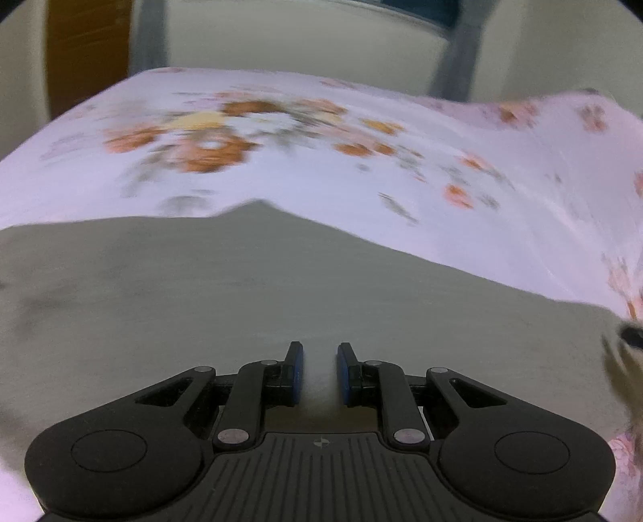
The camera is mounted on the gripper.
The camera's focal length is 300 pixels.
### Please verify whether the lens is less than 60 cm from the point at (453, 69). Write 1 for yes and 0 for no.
0

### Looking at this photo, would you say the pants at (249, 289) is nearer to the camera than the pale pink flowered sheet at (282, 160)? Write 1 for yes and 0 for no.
1

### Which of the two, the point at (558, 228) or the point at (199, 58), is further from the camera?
the point at (199, 58)

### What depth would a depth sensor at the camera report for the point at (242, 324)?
18.8 cm

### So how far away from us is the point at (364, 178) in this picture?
37.4 cm

